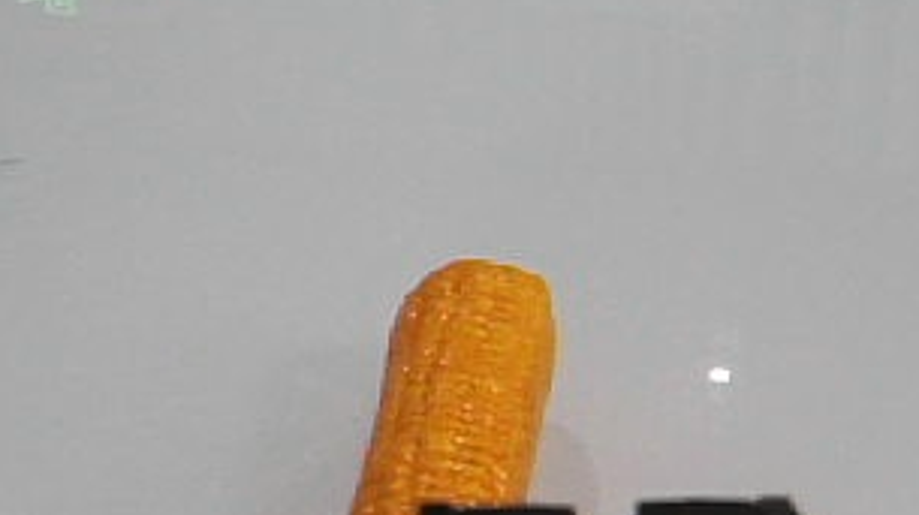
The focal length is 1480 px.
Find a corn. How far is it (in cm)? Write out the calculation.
Location: (453, 414)
Edges: (368, 447), (532, 484)
Apparent size = √((532 - 368)² + (484 - 447)²) = 168 px
Actual size ≈ 3.9 cm
Distance = focal length · actual size / apparent size = 1480 · 3.9 / 168 = 34.4 cm
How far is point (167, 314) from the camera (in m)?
0.452
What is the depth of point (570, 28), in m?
0.655
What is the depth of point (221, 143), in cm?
55.1
